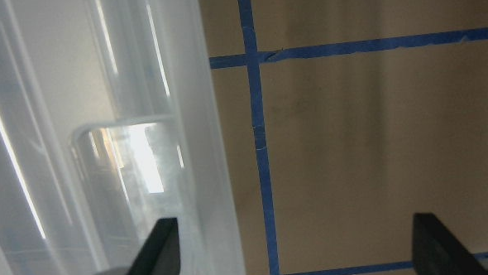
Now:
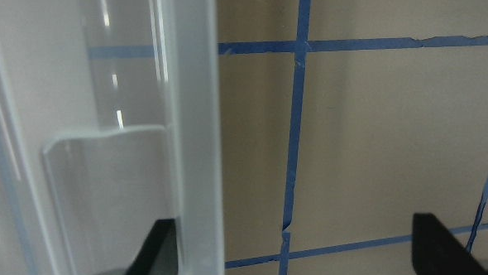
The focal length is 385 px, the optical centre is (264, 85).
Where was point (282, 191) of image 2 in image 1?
out of view
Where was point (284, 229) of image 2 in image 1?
out of view
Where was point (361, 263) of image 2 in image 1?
out of view
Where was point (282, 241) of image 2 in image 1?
out of view
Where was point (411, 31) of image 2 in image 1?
out of view
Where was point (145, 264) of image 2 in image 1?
on the gripper
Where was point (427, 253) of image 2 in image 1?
on the gripper
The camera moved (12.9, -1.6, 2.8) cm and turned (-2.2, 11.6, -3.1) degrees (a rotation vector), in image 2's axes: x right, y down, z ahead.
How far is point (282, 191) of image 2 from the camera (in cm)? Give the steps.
Same point in image 1: out of view, so can't triangulate
Depth by eye ≈ 38.3 cm
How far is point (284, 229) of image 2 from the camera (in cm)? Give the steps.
Same point in image 1: out of view, so can't triangulate
Depth by eye ≈ 40.4 cm
